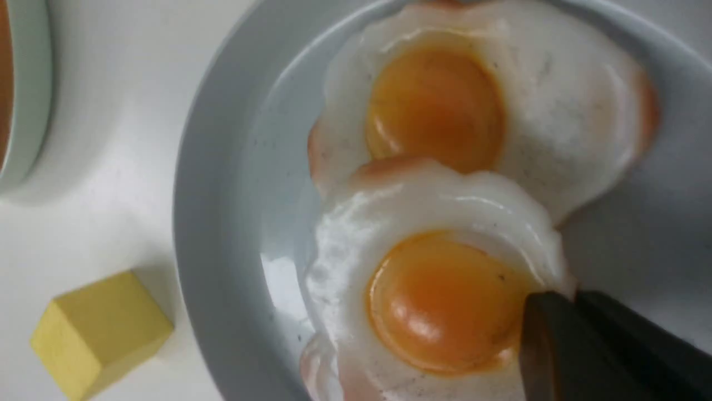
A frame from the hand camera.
[request] The spot at pixel column 52, row 361 vs the spot at pixel column 676, row 306: how much deeper into the scene is the first? (in cm) A rough figure will do.
[reply] About 8 cm further away.
[request] Say which is nearer to the lens: the spot at pixel column 159, row 325 or the spot at pixel column 390, row 304.
[reply] The spot at pixel column 390, row 304, I think.
[request] Is the spot at pixel column 619, row 226 less than 20 cm from the camera? Write 1 for yes and 0 for no.
[reply] 1
[request] What is the depth value of the spot at pixel column 375, row 61? (in cm) A rough figure will do.
[reply] Somewhere near 12 cm.
[request] Estimate, in the real 3D scene, the distance from the spot at pixel column 375, row 61 to the spot at pixel column 308, row 365. (in cm) A rough figure will do.
[reply] ~8 cm
[request] Tell me the distance from the camera to the spot at pixel column 308, row 365. (in cm) A rough figure will do.
[reply] Looks like 14 cm.
[request] I'd like to know the distance between the spot at pixel column 676, row 306 and the spot at pixel column 619, row 226. (in cm) A rough figure will do.
[reply] I get 2 cm.
[request] If I drew a straight line from the spot at pixel column 159, row 325 to the spot at pixel column 390, row 304, how long would it be? (in cm) A rough figure will do.
[reply] Best guess: 14 cm.
